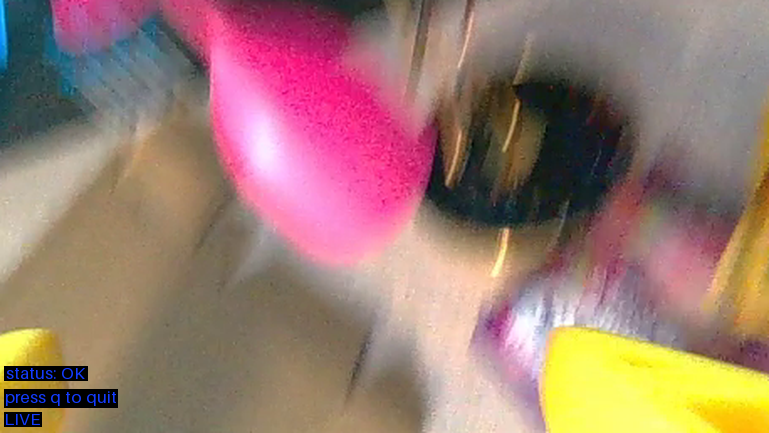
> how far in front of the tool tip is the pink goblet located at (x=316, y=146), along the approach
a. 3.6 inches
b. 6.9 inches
b
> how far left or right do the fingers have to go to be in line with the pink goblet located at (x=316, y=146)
0.3 inches right
